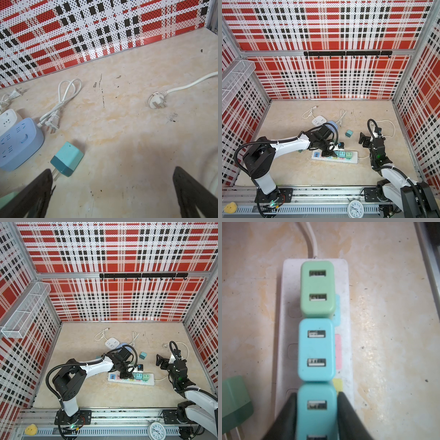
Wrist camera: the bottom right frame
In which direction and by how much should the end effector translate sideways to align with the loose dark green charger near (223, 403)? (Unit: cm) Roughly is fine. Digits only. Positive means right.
-9

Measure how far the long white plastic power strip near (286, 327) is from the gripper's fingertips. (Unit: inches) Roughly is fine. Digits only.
3

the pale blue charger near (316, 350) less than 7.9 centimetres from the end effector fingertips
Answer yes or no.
Yes

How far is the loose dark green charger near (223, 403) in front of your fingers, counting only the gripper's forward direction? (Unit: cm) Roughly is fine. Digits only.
2

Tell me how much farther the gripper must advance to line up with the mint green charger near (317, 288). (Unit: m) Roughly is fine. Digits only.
0.03

